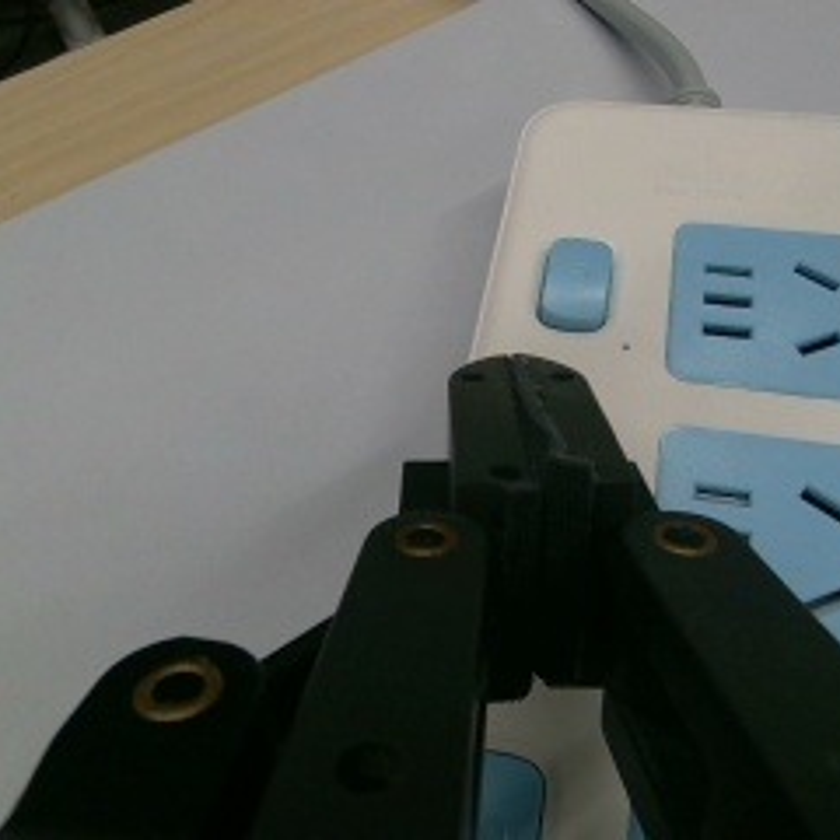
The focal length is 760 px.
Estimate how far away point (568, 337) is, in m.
0.127
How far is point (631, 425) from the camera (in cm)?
11.7
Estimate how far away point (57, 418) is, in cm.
16.1
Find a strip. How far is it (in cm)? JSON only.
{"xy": [747, 194], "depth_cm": 13.9}
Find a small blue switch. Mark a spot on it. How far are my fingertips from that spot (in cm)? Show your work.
Where the fingertips would meet: pixel (523, 470), depth ≈ 11.4 cm
Small blue switch: pixel (575, 281), depth ≈ 13.0 cm
Ahead = object depth - fingertip depth = 13.0 - 11.4 = 1.6 cm
Right of the fingertips ≈ 1.0 cm
Down from the fingertips ≈ -3.1 cm
Straight-line distance = sqrt(ahead^2 + right^2 + down^2) = sqrt(1.6^2 + 1.0^2 + (-3.1)^2) = 3.6 cm
